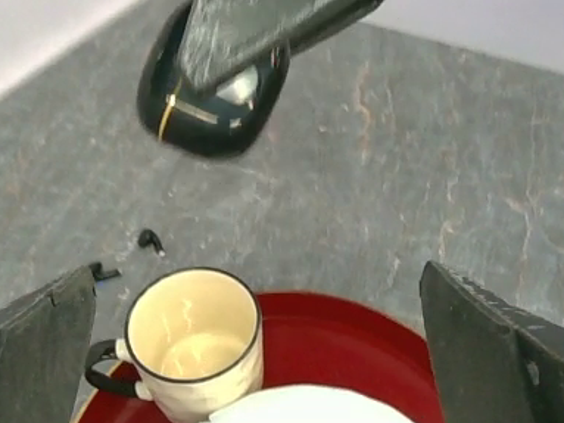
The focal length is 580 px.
* **range to the surface at (320, 324):** 467 millimetres
* **farthest of the surface at (159, 242) and the surface at (115, 408):** The surface at (159, 242)
* **lens-to-surface at (463, 327) distance:** 119 millimetres
* **camera depth of the surface at (535, 245):** 526 millimetres
* **the surface at (105, 263) or the surface at (27, 419) farther away:** The surface at (105, 263)
